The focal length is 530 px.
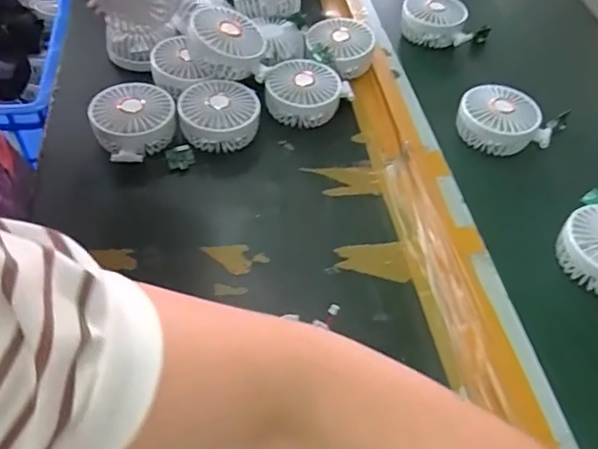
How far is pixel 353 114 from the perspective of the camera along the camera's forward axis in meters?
0.670

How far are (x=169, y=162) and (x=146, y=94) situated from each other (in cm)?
8.6

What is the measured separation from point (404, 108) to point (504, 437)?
502 millimetres

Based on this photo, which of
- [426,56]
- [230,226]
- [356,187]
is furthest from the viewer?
[426,56]

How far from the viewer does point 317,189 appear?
1.922 feet

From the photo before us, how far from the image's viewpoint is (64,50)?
72.7cm

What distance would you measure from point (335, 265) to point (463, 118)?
247 millimetres

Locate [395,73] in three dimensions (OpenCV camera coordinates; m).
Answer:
(0.128, -0.201, 0.713)

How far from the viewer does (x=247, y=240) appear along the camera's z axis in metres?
0.525

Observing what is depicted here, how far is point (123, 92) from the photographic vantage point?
0.603 meters

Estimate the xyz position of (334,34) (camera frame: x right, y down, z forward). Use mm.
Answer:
(47, -248, 698)

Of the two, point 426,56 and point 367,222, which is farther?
point 426,56

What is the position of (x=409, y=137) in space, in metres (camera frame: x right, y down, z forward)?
(0.129, -0.101, 0.625)

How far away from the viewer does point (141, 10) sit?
1.501ft

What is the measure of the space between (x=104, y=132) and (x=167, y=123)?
0.217ft

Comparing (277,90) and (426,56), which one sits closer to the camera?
(277,90)

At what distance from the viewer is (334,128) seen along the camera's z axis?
65.2 centimetres

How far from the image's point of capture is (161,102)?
1.911 feet

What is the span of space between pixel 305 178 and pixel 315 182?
0.041 feet

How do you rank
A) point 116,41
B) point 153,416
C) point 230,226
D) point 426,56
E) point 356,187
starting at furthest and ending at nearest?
point 426,56 → point 116,41 → point 356,187 → point 230,226 → point 153,416

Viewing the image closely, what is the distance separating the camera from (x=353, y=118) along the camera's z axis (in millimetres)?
666

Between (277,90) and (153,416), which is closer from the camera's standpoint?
(153,416)

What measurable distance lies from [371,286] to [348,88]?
0.274 metres
